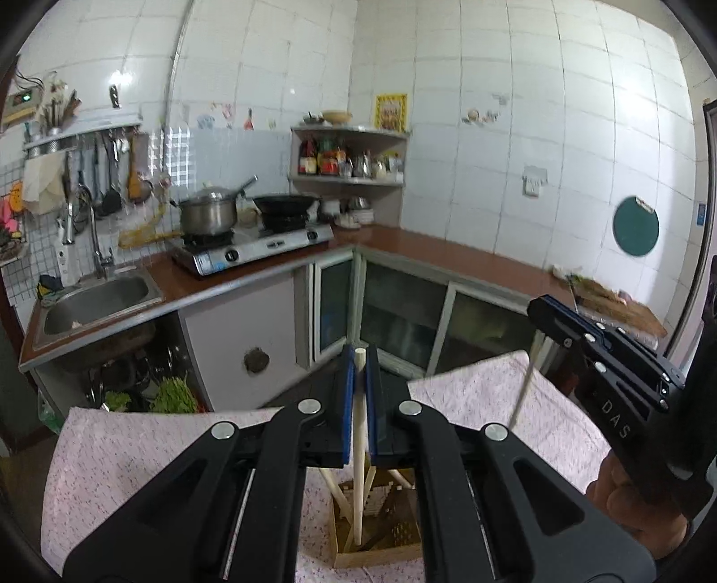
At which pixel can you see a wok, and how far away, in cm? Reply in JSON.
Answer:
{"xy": [287, 204], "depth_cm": 122.0}

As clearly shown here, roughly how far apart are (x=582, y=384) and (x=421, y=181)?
70.41 inches

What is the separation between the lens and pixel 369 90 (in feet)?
5.491

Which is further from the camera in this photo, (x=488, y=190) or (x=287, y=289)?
(x=488, y=190)

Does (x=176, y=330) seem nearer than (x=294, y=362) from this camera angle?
Yes

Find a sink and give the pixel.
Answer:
(96, 301)

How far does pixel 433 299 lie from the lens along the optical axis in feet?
4.203

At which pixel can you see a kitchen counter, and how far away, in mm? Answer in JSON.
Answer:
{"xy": [448, 260], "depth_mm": 1309}

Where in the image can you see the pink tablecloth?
(134, 453)

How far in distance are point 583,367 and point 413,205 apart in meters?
1.807

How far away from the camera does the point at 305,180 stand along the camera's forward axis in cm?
171.0

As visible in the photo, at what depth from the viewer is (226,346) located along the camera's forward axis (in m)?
1.009

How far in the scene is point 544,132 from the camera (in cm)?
113.4

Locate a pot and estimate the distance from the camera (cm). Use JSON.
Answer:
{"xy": [208, 215], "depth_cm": 91.9}

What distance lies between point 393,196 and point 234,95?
1234 millimetres

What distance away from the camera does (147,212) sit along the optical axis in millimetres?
973

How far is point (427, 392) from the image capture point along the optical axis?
19.92 inches

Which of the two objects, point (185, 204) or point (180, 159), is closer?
point (185, 204)

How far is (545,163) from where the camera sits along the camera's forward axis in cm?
119.8

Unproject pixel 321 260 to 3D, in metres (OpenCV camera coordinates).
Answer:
(-0.169, -0.120, 1.253)

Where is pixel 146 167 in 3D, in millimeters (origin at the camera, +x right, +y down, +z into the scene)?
(-935, -527, 871)

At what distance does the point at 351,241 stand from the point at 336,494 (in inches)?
51.99

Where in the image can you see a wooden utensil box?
(376, 556)
